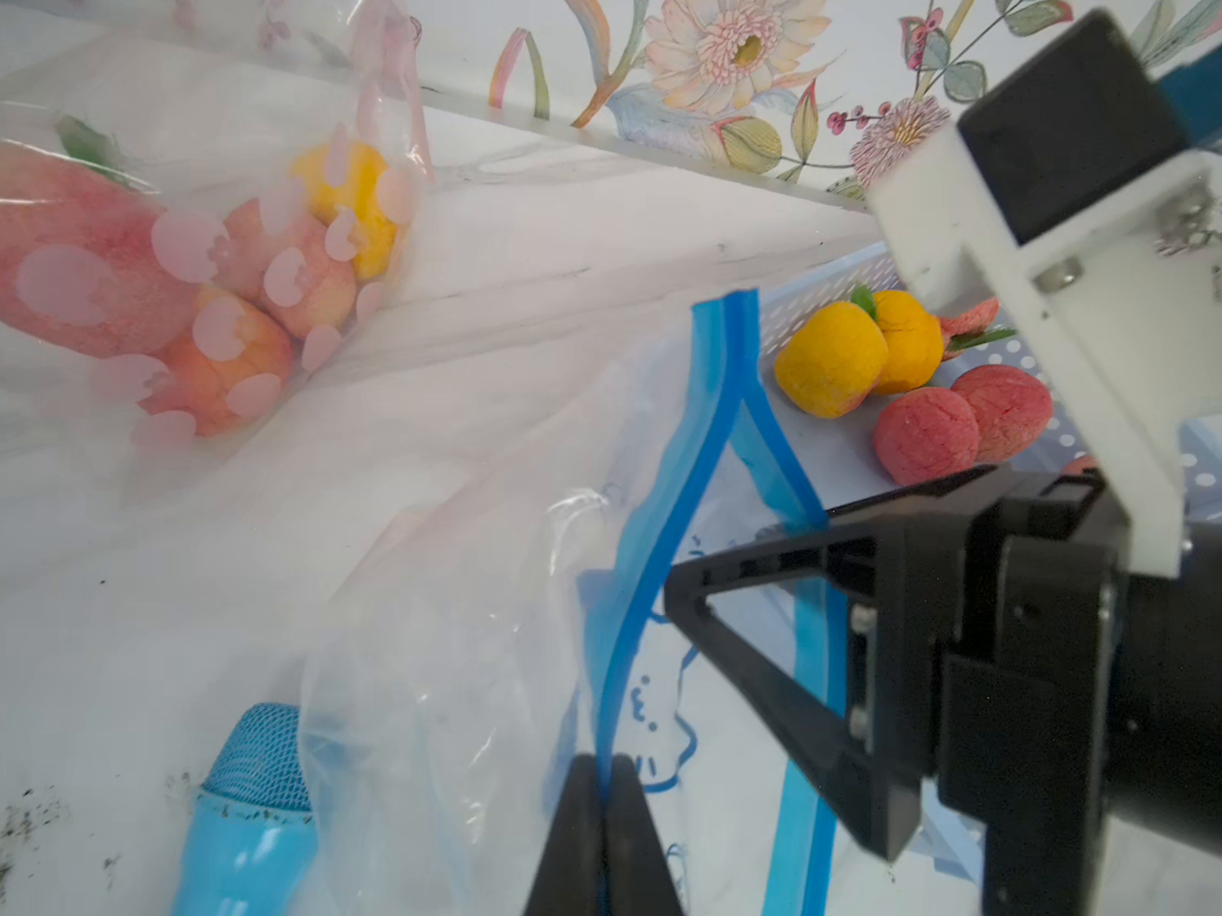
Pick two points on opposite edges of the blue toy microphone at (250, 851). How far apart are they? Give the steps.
Physical size ≈ 3.9 cm
Endpoints: (187, 834), (308, 867)
Apparent size = √((308 − 187)² + (867 − 834)²) = 125 px
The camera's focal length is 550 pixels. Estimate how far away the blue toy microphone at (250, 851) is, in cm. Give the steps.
Distance = focal length × physical size / apparent size = 550 × 3.9 / 125 = 17.2 cm
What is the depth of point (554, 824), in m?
0.08
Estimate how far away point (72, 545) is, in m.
0.24
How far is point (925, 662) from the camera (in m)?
0.10
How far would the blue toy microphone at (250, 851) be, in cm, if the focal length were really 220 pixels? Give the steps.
Distance = focal length × physical size / apparent size = 220 × 3.9 / 125 = 6.9 cm
